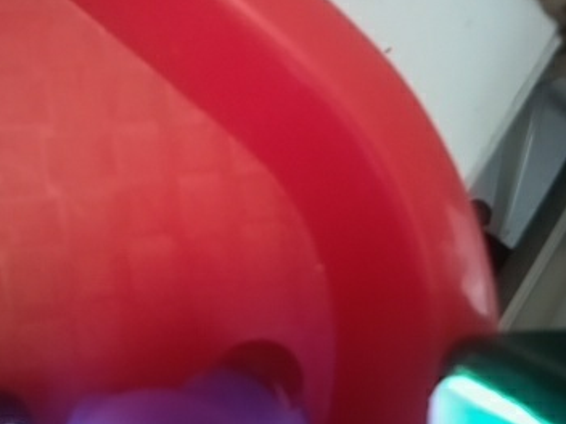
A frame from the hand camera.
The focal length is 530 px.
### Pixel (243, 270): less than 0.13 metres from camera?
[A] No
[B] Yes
B

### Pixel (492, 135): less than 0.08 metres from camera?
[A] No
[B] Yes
A

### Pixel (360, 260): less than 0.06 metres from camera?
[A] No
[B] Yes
A

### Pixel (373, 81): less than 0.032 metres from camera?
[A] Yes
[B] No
B

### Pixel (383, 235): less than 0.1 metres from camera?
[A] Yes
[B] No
A

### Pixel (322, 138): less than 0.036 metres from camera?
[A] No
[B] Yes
A

